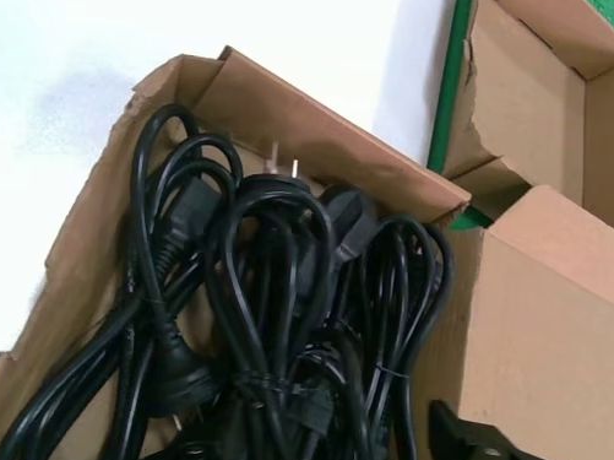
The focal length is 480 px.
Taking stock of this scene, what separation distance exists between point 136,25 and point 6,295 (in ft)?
0.56

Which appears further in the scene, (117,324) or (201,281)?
(201,281)

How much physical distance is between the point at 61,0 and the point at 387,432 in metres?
0.30

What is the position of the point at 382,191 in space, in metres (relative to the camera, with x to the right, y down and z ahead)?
(0.048, -0.024, 0.308)

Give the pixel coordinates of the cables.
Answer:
[266, 345]

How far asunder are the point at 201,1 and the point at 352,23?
12.2 cm

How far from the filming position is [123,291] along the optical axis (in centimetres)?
22.2

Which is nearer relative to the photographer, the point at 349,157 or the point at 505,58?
the point at 349,157

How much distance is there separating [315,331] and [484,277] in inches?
5.14

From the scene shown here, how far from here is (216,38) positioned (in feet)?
1.01

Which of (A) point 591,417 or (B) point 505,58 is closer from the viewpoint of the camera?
(A) point 591,417

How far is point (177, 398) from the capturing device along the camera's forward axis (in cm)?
20.1

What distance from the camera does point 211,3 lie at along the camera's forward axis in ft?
1.03

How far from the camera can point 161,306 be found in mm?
211

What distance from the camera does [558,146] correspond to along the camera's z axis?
1.529ft

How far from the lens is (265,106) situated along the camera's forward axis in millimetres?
263

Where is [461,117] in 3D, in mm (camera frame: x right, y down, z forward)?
(113, -82, 351)

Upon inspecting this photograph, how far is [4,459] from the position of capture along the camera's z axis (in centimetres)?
17.0
